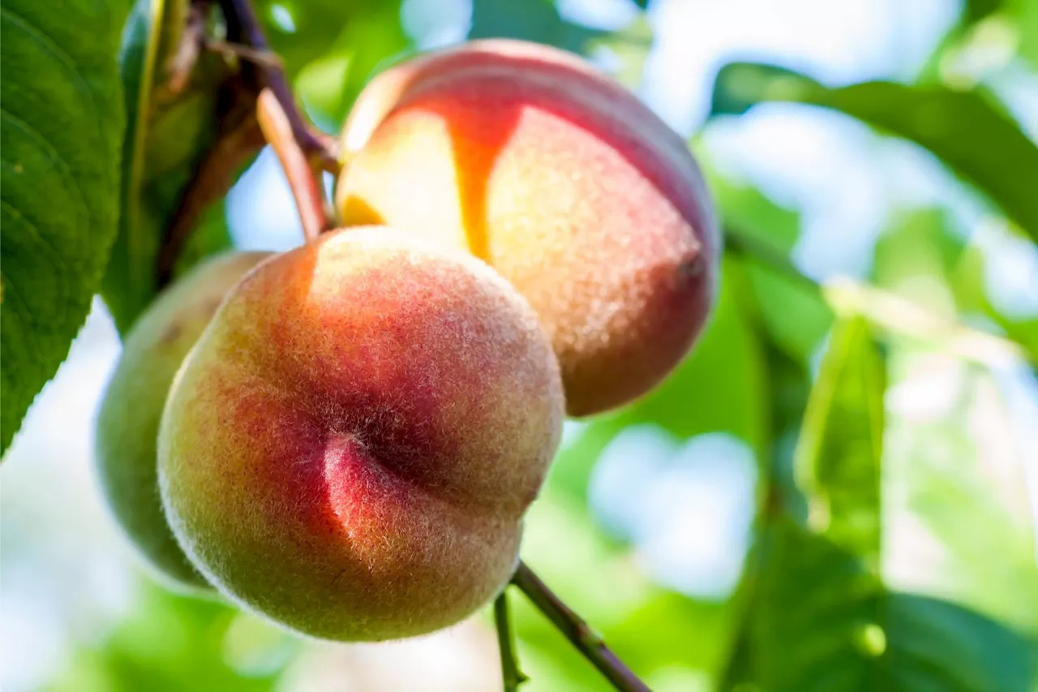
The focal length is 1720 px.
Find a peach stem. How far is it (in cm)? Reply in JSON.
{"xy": [293, 163], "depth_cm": 30.8}
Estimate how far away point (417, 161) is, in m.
0.30
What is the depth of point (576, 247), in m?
0.30
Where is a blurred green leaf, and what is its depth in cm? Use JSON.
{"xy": [845, 443], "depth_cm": 41.5}
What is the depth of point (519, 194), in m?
0.30
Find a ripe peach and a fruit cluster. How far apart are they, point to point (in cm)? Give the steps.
Ripe peach: at (362, 436), depth ≈ 26.3 cm
Fruit cluster: at (413, 348), depth ≈ 26.1 cm
Difference across the image ≈ 1.6 cm
Depth difference = 26.3 - 26.1 = 0.2 cm
Distance = √(difference across the image² + depth difference²) = √(1.6² + 0.2²) = 1.6 cm
